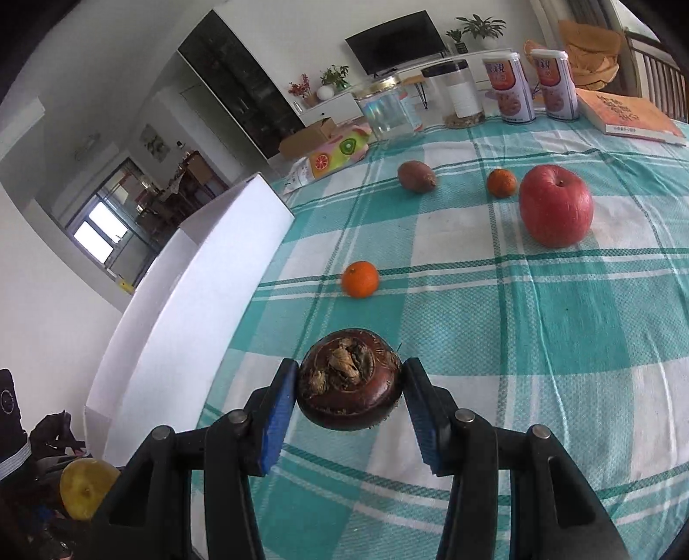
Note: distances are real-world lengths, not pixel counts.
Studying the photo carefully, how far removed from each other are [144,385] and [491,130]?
1.866 ft

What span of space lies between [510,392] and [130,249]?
5806 mm

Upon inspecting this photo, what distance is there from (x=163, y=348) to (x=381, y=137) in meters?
0.471

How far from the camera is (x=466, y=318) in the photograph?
0.180 m

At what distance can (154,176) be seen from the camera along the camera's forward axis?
4.071 metres

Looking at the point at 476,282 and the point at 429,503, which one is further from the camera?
the point at 476,282

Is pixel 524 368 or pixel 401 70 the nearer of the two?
pixel 524 368

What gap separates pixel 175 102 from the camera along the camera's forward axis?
2.968 meters

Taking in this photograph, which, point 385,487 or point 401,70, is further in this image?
point 401,70

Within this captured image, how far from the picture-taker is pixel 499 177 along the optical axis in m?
0.221

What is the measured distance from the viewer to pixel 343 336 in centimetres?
11.3

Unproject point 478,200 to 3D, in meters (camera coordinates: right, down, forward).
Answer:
(0.140, -0.086, 0.249)

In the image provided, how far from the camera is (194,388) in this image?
0.847ft

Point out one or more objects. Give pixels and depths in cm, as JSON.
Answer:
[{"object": "red apple", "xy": [555, 205], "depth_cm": 14.3}, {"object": "dark brown round fruit", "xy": [350, 379], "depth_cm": 9.8}, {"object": "small orange", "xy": [360, 280], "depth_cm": 23.1}, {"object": "counter", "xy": [540, 327], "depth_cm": 14.4}, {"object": "brown oval fruit", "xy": [416, 176], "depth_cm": 28.2}]

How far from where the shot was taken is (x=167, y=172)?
3.953m

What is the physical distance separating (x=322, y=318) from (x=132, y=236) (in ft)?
18.614

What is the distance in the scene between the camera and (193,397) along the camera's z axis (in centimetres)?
25.6

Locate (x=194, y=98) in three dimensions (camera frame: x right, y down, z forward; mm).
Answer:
(-2510, -3092, 3186)
